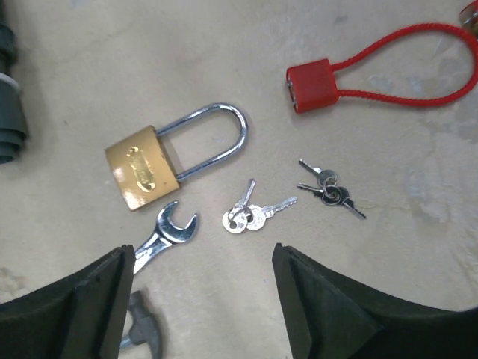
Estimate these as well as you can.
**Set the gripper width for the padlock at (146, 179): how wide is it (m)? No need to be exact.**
0.05

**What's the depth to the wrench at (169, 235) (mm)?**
260

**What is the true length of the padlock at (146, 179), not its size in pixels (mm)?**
115

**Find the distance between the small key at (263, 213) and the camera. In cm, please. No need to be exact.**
25

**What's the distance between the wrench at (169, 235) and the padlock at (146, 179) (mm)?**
48

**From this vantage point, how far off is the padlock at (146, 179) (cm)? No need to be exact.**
26

